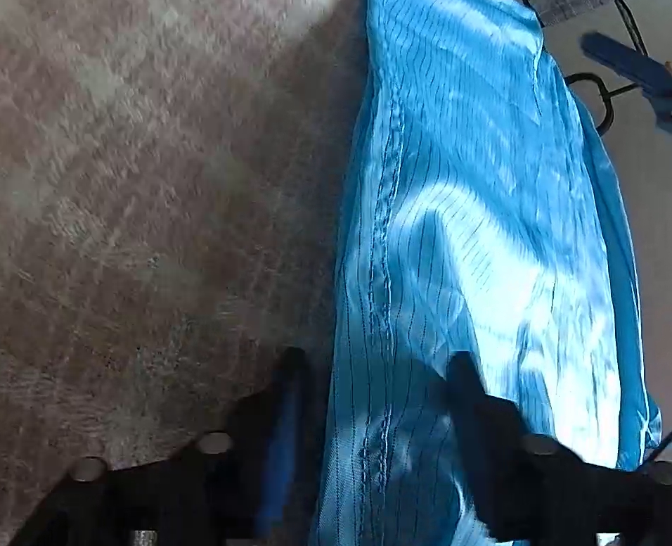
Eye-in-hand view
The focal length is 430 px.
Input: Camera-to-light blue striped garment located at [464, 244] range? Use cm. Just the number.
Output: 16.9
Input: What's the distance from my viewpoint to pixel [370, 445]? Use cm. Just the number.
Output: 11.4
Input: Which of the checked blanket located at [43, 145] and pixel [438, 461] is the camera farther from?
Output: pixel [438, 461]
